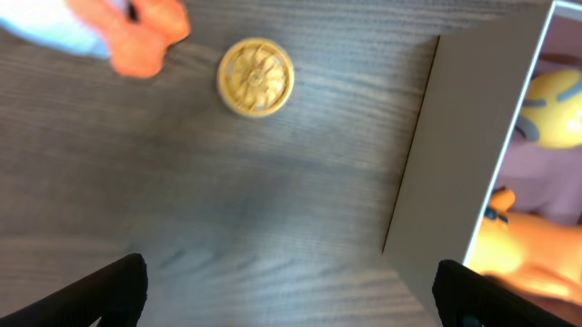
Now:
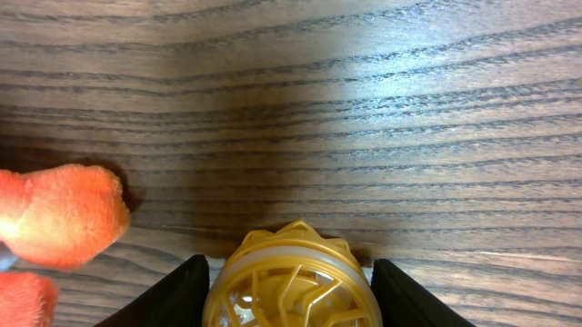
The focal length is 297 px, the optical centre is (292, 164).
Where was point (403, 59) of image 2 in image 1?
out of view
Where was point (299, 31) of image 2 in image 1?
out of view
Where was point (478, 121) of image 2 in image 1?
[348, 9]
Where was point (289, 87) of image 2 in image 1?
out of view
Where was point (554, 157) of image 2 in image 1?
[378, 30]
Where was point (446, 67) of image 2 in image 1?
out of view
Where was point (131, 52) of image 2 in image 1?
out of view
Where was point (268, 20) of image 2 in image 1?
out of view
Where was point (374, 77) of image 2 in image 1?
out of view
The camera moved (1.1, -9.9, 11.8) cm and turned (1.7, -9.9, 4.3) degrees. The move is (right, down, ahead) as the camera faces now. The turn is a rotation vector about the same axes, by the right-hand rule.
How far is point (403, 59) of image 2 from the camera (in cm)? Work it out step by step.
Same point in image 1: out of view, so can't triangulate
Depth ~ 8.9 cm
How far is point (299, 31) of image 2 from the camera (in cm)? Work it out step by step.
Same point in image 1: out of view, so can't triangulate
Depth ~ 8.9 cm
